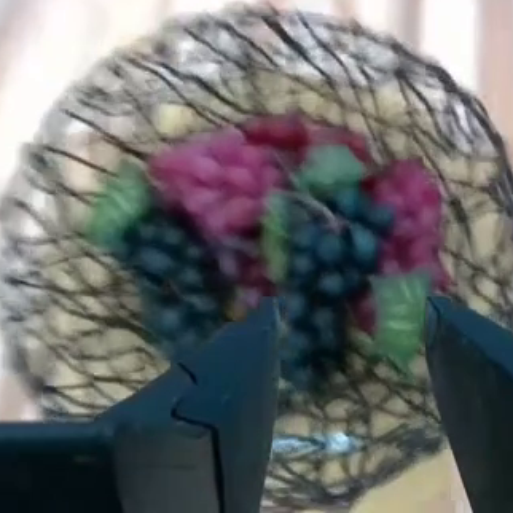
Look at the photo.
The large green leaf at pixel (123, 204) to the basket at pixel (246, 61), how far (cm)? About 14.0 cm, straight-line.
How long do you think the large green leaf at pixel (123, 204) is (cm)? Around 5.6 cm, longest side.
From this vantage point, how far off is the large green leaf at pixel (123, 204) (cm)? Approximately 34.3 cm.
